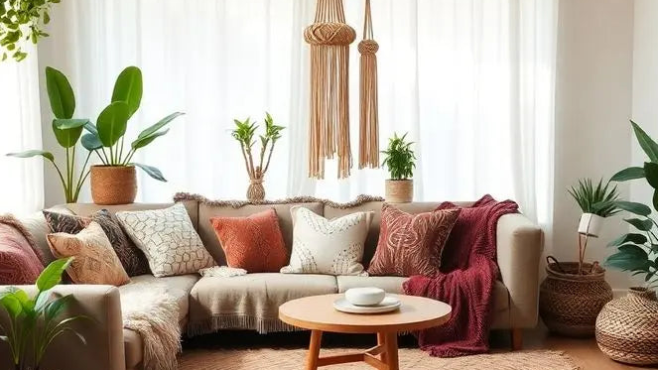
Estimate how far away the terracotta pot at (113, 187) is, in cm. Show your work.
Edges: (89, 184), (137, 184)
Real span ≈ 27.1 cm
Apparent span = 137 - 89 = 48 px
Focal length ≈ 850 px
Depth = focal length × real span / apparent span = 850 × 27.1 / 48 = 479.9 cm
